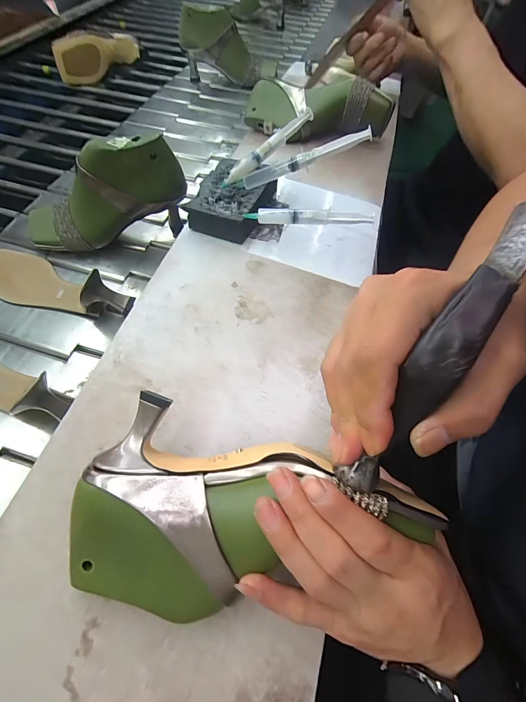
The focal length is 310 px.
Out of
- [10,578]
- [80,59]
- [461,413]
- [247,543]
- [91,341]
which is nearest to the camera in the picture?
[461,413]

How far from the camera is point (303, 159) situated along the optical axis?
376mm

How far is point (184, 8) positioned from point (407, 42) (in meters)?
0.48

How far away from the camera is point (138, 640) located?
8.09 inches

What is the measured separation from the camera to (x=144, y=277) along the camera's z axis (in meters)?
0.44

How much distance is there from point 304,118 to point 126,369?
377mm

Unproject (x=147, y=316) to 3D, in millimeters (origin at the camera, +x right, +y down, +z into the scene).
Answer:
(-125, -37, 336)

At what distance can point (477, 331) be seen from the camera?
0.14 metres

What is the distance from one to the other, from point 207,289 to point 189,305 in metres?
0.03

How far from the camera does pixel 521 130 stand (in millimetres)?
416

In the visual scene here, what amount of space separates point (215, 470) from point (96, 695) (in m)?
0.15

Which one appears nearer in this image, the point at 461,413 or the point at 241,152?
the point at 461,413

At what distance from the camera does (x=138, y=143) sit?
15.01 inches

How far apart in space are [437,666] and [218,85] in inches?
41.66

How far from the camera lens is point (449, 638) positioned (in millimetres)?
182

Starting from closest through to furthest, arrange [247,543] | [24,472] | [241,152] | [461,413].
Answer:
[461,413] < [247,543] < [24,472] < [241,152]

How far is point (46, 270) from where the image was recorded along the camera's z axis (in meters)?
0.43

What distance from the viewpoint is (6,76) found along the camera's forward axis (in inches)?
30.48

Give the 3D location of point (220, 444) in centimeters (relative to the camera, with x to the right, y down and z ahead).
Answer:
(-3.7, 8.2, 27.4)

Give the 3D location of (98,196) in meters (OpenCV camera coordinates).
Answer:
(-0.214, -0.200, 0.405)

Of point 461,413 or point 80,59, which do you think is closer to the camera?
point 461,413

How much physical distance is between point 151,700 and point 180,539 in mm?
96

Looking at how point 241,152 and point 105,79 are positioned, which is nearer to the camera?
point 241,152
